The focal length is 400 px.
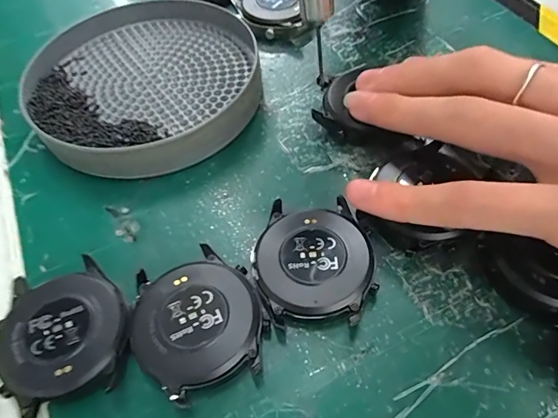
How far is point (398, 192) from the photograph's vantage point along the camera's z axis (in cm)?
14.4

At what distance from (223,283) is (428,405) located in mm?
79

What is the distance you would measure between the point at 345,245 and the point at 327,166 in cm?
5.0

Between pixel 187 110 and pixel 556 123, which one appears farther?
pixel 187 110

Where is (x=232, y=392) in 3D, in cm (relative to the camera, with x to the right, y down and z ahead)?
(-1.5, 6.2, 12.9)

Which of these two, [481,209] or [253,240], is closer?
[481,209]

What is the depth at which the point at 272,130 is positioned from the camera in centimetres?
20.1

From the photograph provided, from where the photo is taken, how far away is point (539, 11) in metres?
0.236

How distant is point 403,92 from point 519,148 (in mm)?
54

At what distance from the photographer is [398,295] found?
144 mm

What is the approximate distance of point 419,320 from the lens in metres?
0.138

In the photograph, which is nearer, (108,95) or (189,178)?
(189,178)

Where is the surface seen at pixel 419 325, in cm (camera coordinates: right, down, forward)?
(5.0, 4.1, 13.7)

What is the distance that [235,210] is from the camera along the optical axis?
174 millimetres

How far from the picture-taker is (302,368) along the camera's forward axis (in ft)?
0.435

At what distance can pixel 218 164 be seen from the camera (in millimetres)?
190

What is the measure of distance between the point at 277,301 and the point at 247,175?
68 millimetres

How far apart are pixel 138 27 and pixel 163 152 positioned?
4.33 inches

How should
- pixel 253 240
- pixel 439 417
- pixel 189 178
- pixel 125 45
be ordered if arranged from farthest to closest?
pixel 125 45 > pixel 189 178 > pixel 253 240 > pixel 439 417

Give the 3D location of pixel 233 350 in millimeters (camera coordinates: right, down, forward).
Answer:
(-15, 46, 128)

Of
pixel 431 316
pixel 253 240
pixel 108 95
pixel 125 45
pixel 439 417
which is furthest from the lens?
pixel 125 45

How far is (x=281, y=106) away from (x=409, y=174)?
3.10 inches

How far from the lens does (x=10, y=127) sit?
0.711ft
